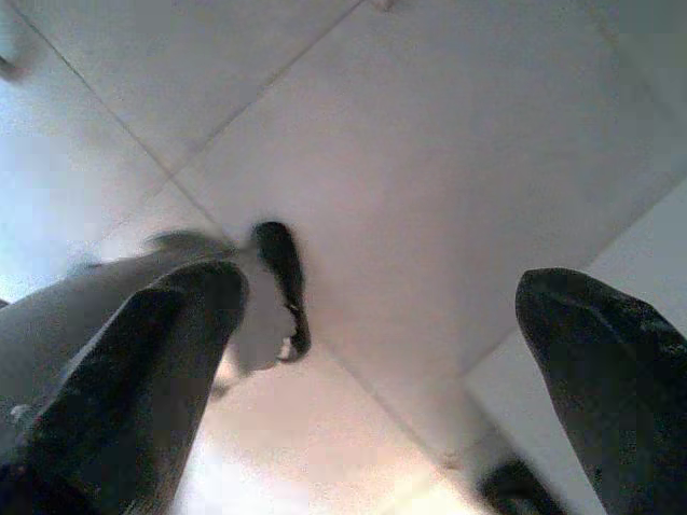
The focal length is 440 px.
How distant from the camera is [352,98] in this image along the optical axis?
58.2 cm

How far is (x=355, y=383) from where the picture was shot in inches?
24.56

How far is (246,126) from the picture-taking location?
22.91 inches

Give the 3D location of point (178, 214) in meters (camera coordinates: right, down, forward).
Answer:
(-0.226, -0.059, 0.594)

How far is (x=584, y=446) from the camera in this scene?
81 mm

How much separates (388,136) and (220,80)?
23.7cm

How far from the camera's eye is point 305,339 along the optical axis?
2.011ft

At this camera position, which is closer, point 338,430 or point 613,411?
point 613,411

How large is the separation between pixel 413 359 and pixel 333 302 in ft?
0.461

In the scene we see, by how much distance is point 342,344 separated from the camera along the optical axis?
2.032ft

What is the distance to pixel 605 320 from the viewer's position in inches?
2.79

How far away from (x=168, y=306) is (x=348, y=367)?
1.872ft

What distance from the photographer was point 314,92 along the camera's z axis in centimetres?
57.9

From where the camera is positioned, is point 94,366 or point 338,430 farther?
point 338,430

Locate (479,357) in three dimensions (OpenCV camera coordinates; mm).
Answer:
(194, 142, 622)

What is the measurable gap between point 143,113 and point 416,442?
1.953 ft

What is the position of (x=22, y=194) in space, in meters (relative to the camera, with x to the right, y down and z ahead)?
(-0.438, -0.086, 0.587)

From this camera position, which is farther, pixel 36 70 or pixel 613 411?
pixel 36 70

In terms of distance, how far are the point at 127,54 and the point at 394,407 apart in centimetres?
60.6

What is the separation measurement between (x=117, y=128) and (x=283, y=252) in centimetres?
27.8

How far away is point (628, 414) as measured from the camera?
2.66 inches
